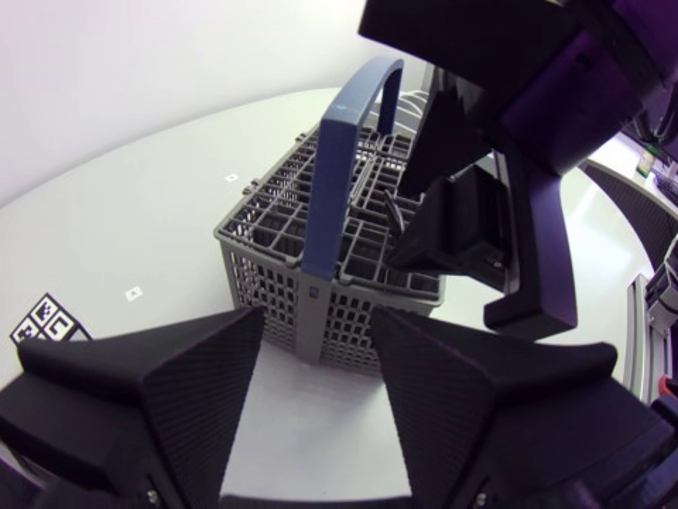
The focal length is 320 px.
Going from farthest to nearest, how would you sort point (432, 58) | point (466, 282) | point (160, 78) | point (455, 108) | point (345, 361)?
point (160, 78), point (466, 282), point (345, 361), point (455, 108), point (432, 58)

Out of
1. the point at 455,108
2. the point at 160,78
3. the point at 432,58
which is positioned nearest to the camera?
the point at 432,58

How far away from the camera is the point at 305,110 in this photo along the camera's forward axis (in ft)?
2.20

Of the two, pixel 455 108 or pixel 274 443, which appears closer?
pixel 455 108

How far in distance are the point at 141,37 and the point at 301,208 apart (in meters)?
0.53

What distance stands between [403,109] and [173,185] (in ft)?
1.51

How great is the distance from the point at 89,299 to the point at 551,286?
377 millimetres

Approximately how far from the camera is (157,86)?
0.50 m

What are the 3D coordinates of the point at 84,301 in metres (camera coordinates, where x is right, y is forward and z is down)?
(-0.271, 0.261, 0.057)

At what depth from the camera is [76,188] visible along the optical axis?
1.277 ft

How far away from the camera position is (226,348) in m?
0.08

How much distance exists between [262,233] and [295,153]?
0.10 meters

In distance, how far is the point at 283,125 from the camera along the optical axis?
1.968 ft

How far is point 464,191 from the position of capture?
0.10 meters

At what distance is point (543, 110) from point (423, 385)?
8.3 centimetres

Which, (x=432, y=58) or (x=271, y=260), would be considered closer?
(x=432, y=58)

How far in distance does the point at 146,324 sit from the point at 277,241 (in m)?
0.18

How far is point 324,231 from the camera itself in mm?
162

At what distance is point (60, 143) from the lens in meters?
0.39

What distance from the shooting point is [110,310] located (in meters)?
0.26

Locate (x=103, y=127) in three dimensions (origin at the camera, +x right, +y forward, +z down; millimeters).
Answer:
(-448, 456, -236)

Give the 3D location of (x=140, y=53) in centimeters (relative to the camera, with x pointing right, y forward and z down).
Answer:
(-36.8, 42.5, -37.3)

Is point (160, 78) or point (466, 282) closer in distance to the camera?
point (466, 282)
